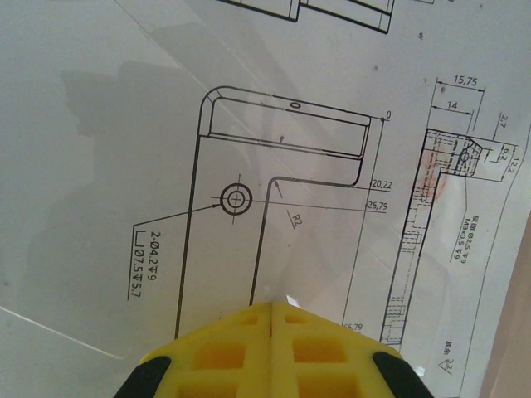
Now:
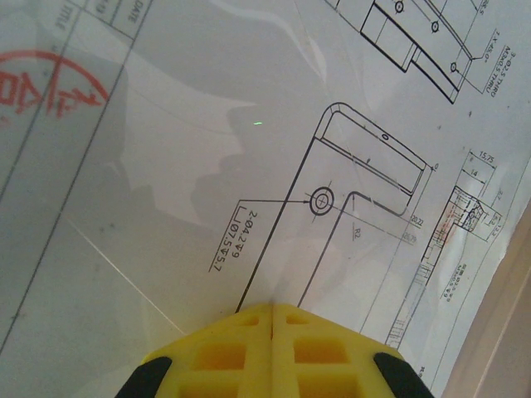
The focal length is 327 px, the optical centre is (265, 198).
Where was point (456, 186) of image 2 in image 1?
[429, 129]
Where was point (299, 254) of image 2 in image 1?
[229, 260]
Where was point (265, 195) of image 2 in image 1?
[161, 212]
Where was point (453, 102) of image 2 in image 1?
[387, 31]
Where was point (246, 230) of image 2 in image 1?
[154, 252]
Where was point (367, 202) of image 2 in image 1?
[298, 184]
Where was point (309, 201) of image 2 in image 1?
[219, 204]
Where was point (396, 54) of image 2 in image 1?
[274, 4]
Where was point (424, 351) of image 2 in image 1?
[445, 322]
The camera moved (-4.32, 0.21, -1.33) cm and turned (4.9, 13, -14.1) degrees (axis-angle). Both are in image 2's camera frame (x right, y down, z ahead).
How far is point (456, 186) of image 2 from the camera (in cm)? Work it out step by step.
Match in image 1: (429, 129)
Lens distortion: small
Corrected for the turn = (429, 129) rotated by (-4.9, -13, 14.1) degrees = (351, 191)
Parallax in x = 351 - 456 = -105 px
Pixels from centre = 351 - 265 = 86 px
Depth = (focal length · move right - pixels from centre · move ahead) / parallax = (327 · (-4.32) - 86 · (-1.33)) / (-105) = (-1412.64 - (-114.38)) / (-105) = -1298.26 / (-105) = 12.4 cm
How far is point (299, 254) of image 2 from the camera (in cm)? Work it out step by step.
Match in image 1: (229, 260)
Lens distortion: small
Corrected for the turn = (229, 260) rotated by (-4.9, -13, 14.1) degrees = (131, 273)
Parallax in x = 131 - 299 = -168 px
Pixels from centre = 131 - 265 = -134 px
Depth = (focal length · move right - pixels from centre · move ahead) / parallax = (327 · (-4.32) - (-134) · (-1.33)) / (-168) = (-1412.64 - 178.22) / (-168) = -1590.86 / (-168) = 9.5 cm
